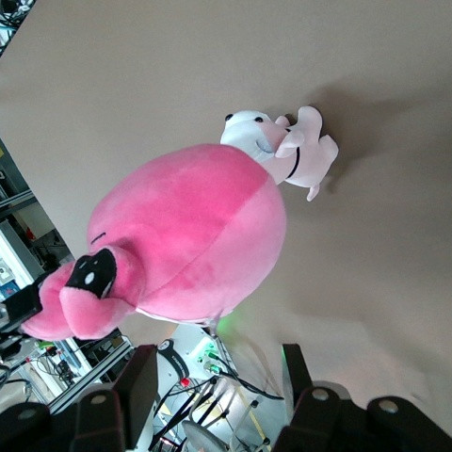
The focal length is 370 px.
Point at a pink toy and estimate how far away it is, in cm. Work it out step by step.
Position in the image: (186, 235)
Edges: (77, 336), (262, 167)
Apparent size = sqrt((262 - 77)^2 + (336 - 167)^2) = 251 px
Physical size: about 20.0 cm
Depth = focal length * physical size / apparent size = 370 * 20.0 / 251 = 29.5 cm
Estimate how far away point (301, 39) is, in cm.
51.8
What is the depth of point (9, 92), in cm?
119.5
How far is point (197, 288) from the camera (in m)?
0.285
